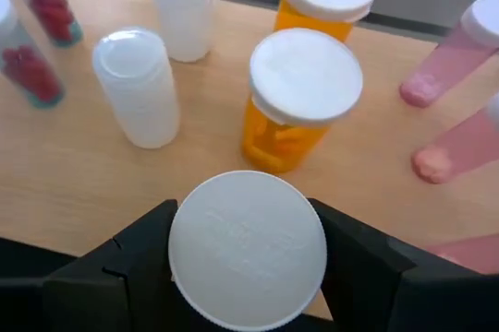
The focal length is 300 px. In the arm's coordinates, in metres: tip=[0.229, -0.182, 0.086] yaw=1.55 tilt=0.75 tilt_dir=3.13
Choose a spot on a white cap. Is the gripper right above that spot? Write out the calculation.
White cap: at (247, 249)
Where the gripper would land: (248, 216)
Error right in the image: about -0.003 m
Error up in the image: about -0.014 m
Image right, in the arm's axes = (cos(yaw), sin(yaw)) = (cos(1.55), sin(1.55)) = (0.021, 1.000)
Image up, in the arm's axes = (-sin(yaw), cos(yaw)) = (-1.000, 0.021)
Move = error right * image right + error up * image up = -0.003 * (0.021, 1.000) + (-0.014) * (-1.000, 0.021) = (0.014, -0.003) m
New position = tip + move = (0.229, -0.182) + (0.014, -0.003) = (0.243, -0.185) m
Distance to move = sqrt(0.014^2 + (-0.003)^2) = 0.014 m
Lined up (within 0.02 m)? 0.014 < 0.02, so yes
